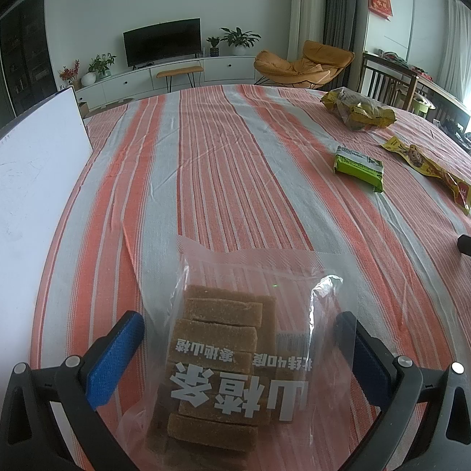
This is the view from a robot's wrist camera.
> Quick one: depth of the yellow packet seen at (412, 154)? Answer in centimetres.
21.6
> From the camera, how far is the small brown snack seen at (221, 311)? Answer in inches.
3.4
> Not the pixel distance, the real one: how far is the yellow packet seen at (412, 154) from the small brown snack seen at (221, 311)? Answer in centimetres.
32.1
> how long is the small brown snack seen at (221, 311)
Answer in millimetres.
31
